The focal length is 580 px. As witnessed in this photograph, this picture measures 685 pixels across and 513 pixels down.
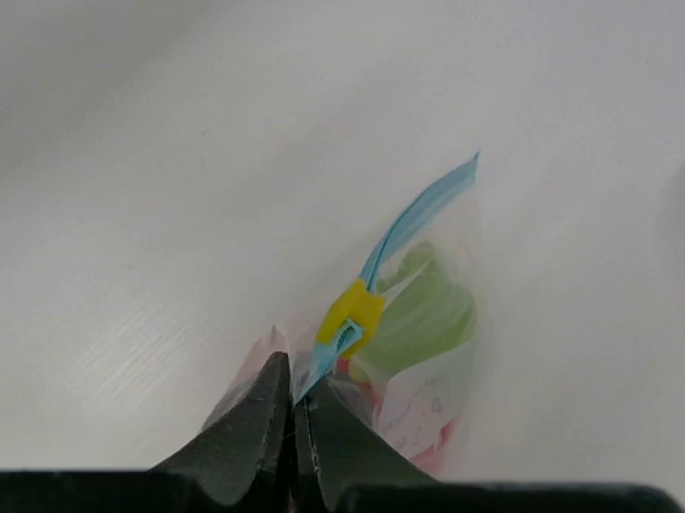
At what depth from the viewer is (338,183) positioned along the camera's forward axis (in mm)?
408

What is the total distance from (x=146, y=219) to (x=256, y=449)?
343 millimetres

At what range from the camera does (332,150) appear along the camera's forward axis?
420 mm

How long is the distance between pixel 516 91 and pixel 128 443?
1.192 feet

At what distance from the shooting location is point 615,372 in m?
0.345

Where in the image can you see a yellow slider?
(350,313)

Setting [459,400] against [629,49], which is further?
[629,49]

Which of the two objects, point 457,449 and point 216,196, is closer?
point 457,449

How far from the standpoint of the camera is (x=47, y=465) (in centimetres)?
32.6

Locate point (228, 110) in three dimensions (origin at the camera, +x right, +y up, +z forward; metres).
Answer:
(-0.087, 0.110, 0.439)

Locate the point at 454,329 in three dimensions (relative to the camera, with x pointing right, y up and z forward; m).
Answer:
(0.069, -0.045, 0.357)

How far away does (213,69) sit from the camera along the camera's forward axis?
457 millimetres

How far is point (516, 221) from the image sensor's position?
39.2 centimetres

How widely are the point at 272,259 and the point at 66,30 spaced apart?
0.943ft

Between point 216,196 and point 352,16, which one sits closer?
point 216,196

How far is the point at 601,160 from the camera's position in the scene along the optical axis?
1.353 ft

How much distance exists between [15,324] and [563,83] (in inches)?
16.77

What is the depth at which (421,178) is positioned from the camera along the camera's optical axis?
40.8 centimetres
